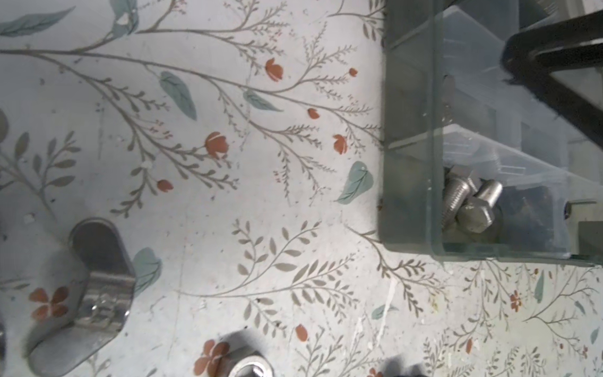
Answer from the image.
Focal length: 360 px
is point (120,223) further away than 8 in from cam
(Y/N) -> N
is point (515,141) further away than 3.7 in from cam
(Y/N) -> Y
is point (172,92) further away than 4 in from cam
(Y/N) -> Y
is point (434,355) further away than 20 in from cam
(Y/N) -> N
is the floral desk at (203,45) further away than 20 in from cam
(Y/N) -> N
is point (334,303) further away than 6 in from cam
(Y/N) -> Y
